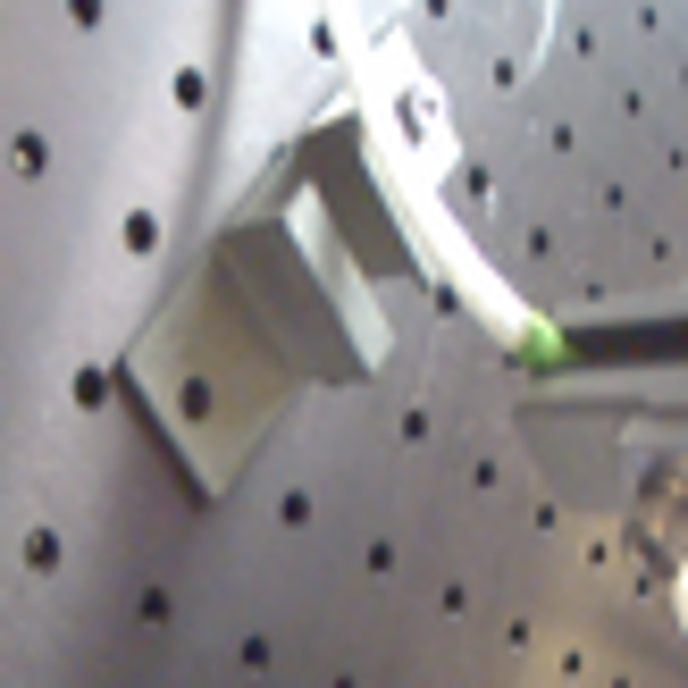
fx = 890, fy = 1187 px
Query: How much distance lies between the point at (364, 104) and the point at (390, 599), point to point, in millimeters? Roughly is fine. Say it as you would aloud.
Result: ninety millimetres
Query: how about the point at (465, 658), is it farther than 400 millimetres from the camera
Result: no
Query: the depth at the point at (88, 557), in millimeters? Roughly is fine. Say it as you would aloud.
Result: one hundred sixty-two millimetres
